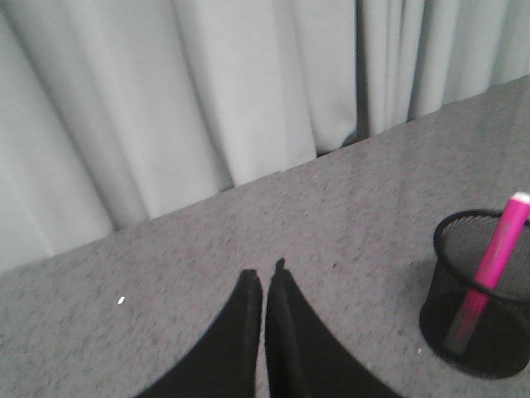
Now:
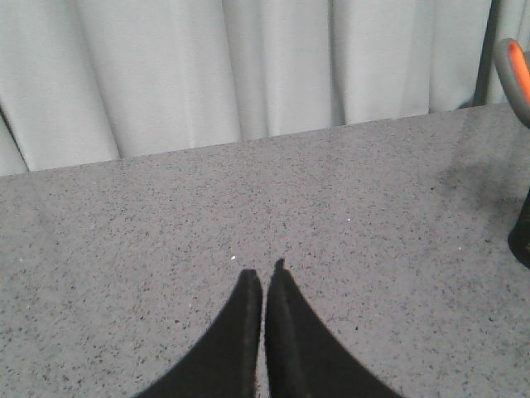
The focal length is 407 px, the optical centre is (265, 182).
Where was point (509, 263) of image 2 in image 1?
[427, 361]
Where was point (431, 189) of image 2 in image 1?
[334, 266]
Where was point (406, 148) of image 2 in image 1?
[300, 210]
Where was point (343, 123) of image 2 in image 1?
[231, 185]
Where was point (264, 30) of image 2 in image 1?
[114, 109]
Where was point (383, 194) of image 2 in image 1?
hidden
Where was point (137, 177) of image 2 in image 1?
out of view
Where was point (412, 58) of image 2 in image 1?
[290, 111]
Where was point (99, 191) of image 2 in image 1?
out of view
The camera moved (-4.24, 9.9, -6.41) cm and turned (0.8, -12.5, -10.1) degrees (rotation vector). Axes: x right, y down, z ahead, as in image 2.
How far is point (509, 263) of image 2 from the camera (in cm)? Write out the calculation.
Match in image 1: (427, 361)
Lens distortion: small
With the camera's turn undone = (427, 361) rotated by (-0.8, 12.5, 10.1) degrees = (502, 426)
Shift in y = 426 - 263 = 163 px
Pixels from centre = 426 - 182 = 244 px
Depth = (focal length * move down - pixels from centre * move ahead) / shift = (407 * 9.9 - 244 * (-6.41)) / 163 = (4029.3 - (-1564.04)) / 163 = 5593.34 / 163 = 34.3 cm
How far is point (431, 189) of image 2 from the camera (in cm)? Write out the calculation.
Match in image 1: (334, 266)
Lens distortion: small
With the camera's turn undone = (334, 266) rotated by (-0.8, 12.5, 10.1) degrees = (412, 297)
Shift in y = 297 - 189 = 108 px
Pixels from centre = 297 - 182 = 115 px
Depth = (focal length * move down - pixels from centre * move ahead) / shift = (407 * 9.9 - 115 * (-6.41)) / 108 = (4029.3 - (-737.15)) / 108 = 4766.45 / 108 = 44.1 cm
